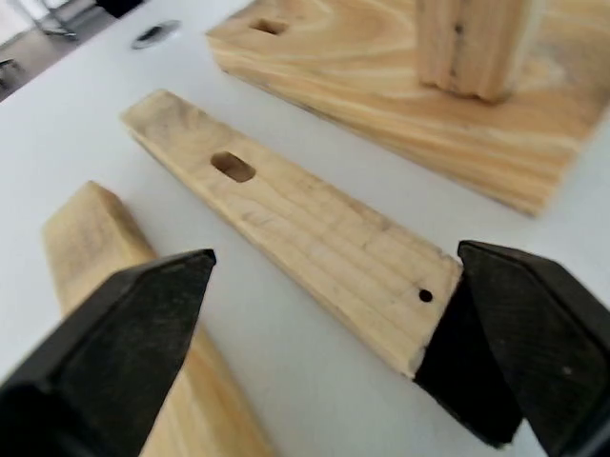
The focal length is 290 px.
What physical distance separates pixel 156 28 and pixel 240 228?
361 mm

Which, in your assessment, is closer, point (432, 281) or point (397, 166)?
point (432, 281)

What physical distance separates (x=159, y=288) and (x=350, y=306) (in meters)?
0.059

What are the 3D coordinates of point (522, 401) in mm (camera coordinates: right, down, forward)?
(47, 37, 66)

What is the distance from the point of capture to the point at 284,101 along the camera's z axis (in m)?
0.216

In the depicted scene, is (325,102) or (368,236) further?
(325,102)

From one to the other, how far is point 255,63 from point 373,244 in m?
0.184

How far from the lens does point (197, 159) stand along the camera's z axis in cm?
16.9

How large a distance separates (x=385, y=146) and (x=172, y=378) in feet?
0.485

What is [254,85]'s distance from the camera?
0.769 feet

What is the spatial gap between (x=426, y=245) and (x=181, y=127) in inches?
6.82

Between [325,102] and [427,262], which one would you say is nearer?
[427,262]

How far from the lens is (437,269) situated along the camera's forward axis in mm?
100

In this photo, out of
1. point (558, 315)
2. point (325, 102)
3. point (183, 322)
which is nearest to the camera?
point (558, 315)

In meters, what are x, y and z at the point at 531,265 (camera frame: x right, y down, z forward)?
(0.048, 0.005, 0.066)

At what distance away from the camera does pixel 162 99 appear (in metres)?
0.211

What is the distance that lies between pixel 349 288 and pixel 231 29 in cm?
25.4

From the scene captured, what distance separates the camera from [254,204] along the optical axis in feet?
0.453

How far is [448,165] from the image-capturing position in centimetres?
14.1

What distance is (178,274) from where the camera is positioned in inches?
3.07

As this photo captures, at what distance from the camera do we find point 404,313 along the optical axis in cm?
9.5

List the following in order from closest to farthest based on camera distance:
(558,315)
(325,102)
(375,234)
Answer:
(558,315), (375,234), (325,102)

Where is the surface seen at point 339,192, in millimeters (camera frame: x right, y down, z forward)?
(9, -23, 130)
